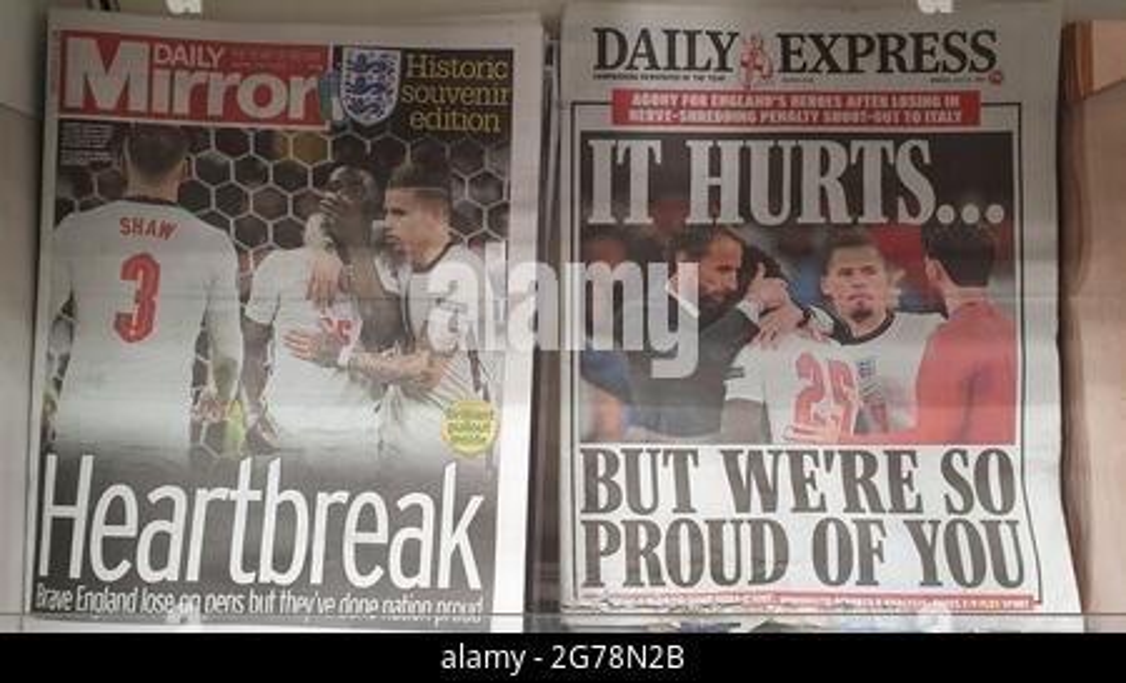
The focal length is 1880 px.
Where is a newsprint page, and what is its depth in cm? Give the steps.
Position in the image: (281, 323)
Edges: (261, 624), (306, 28)
Size in the image = √((306 - 261)² + (624 - 28)²) = 598 px
Real size ≈ 35.5 cm
Distance from the camera = focal length × real size / size in the image = 1880 × 35.5 / 598 = 111.6 cm
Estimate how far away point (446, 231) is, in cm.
112.8
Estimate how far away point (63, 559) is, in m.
1.090
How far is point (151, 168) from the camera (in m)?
1.122
